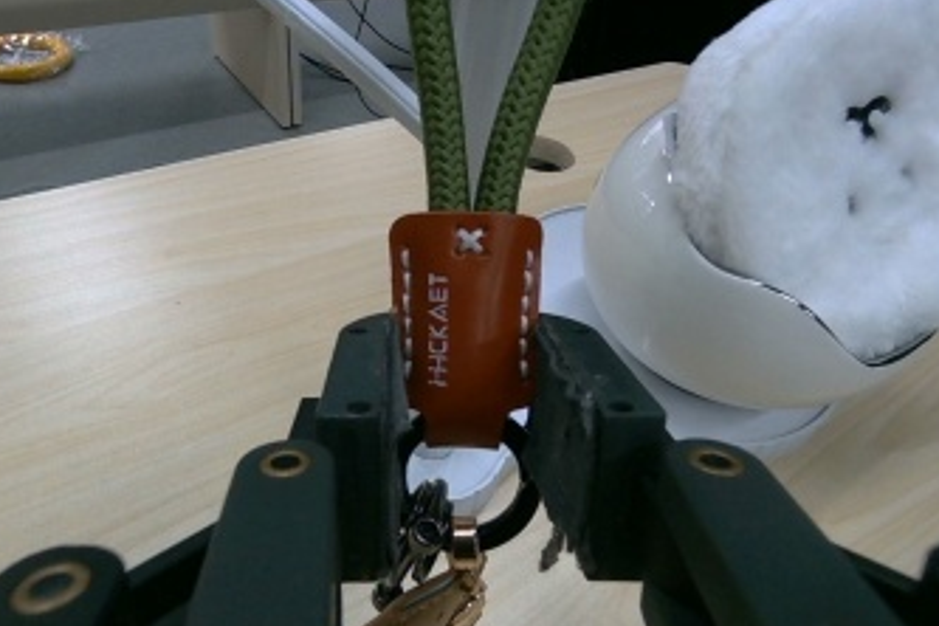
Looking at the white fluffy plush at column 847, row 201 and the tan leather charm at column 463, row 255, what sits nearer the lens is the tan leather charm.
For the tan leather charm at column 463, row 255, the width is 2 cm.
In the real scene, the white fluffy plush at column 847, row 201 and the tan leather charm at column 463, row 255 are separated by 19 cm, point to point.
